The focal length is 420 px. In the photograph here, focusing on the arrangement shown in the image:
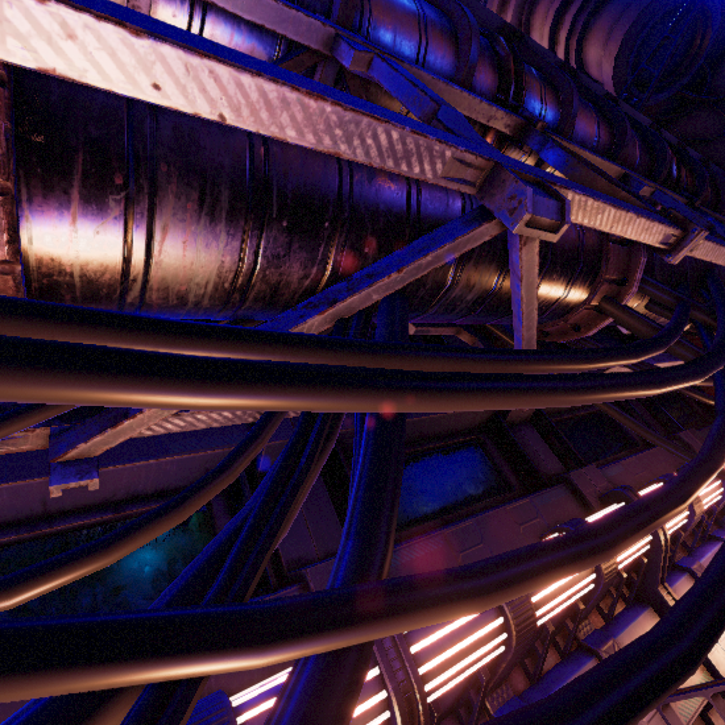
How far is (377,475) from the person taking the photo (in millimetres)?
1715

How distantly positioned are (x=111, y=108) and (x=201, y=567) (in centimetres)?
174

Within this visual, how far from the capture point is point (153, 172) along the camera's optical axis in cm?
174

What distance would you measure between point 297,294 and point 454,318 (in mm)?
1557

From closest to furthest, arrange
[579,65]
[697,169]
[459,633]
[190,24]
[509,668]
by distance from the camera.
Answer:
[190,24]
[459,633]
[509,668]
[697,169]
[579,65]

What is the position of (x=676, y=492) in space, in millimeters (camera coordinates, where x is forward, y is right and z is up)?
(2023, 1514, -620)

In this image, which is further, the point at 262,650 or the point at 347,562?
the point at 347,562

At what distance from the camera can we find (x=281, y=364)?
42.4 inches

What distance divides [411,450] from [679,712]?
4.50 m

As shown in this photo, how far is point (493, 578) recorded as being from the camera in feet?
4.22

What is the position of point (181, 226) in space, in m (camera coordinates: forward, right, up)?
(1.87, -0.80, 0.61)

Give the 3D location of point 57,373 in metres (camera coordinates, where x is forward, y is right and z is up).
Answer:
(0.84, -0.59, -0.02)

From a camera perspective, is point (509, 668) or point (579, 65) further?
point (579, 65)

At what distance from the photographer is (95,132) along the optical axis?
1613mm

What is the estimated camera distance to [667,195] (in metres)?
5.74

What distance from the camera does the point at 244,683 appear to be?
12.2 feet

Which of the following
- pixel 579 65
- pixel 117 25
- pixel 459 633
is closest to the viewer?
pixel 117 25

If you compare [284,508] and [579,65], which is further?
[579,65]

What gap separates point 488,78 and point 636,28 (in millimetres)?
8227

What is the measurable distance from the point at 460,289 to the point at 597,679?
239 cm

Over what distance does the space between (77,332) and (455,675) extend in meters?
4.51

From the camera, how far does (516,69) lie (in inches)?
198

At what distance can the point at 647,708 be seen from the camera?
41.9 inches
